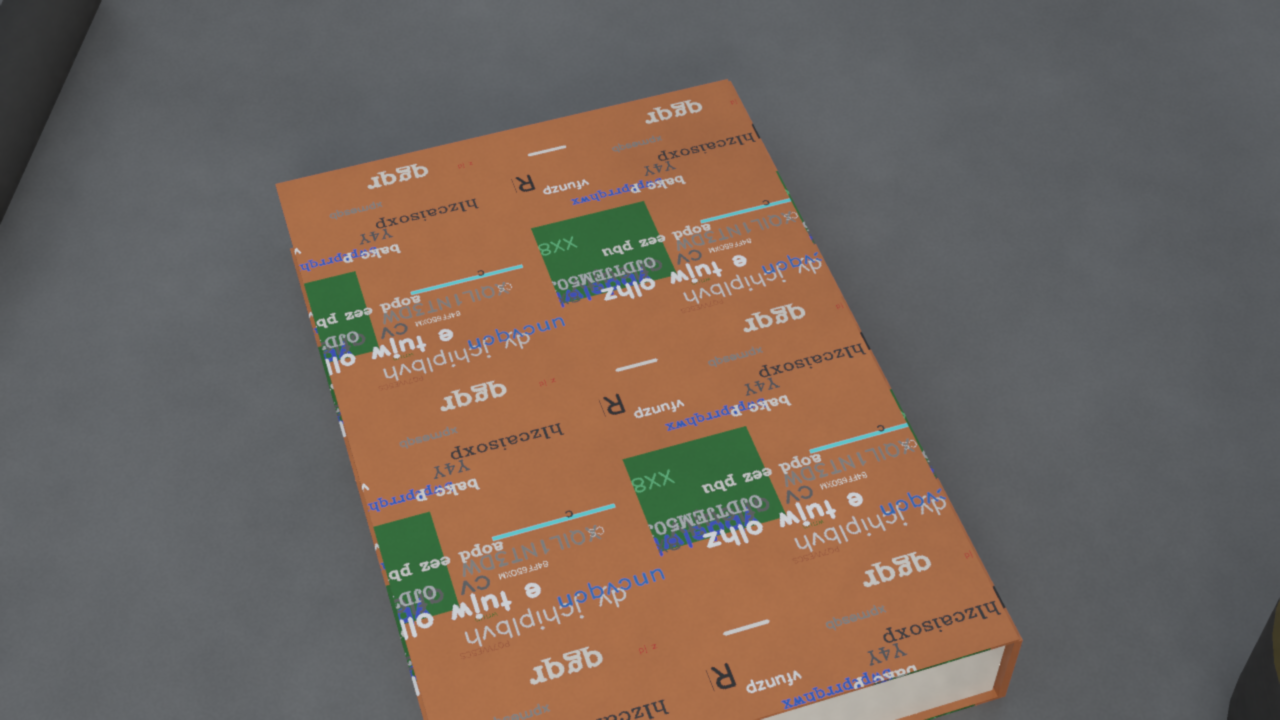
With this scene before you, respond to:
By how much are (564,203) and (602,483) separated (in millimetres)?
89

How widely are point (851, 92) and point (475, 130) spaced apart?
11.0 cm

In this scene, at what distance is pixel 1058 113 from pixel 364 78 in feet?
0.666

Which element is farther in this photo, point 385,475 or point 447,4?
point 447,4

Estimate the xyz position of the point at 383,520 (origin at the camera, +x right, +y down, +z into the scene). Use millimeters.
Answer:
(-58, 36, 419)

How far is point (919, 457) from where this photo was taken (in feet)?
1.407

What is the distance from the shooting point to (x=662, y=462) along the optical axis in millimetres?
428

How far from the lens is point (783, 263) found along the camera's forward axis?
0.466 meters

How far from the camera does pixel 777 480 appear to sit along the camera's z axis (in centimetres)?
42.5

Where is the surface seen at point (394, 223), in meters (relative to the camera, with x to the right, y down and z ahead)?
(-0.063, -0.035, 0.475)

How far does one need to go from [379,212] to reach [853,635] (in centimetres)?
16.8

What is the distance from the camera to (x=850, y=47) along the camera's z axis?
0.555m

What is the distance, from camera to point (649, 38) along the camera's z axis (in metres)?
0.558

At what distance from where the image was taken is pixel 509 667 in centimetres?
39.5

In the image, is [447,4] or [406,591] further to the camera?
[447,4]

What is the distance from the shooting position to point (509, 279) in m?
0.463

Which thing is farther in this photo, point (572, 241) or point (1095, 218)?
point (1095, 218)

